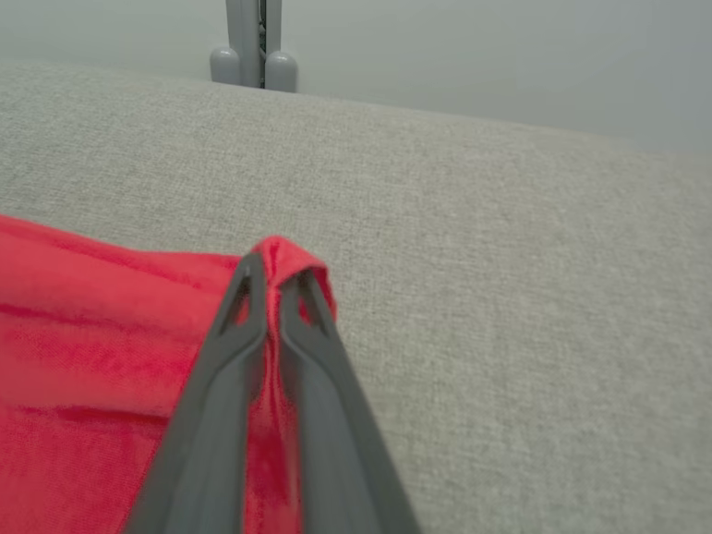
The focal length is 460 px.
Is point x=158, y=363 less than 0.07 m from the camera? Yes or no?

no

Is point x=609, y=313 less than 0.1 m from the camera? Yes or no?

no

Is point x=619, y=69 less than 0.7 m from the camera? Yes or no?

yes

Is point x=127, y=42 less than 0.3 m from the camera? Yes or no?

no

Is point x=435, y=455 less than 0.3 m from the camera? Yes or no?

yes

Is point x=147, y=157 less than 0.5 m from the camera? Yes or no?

yes

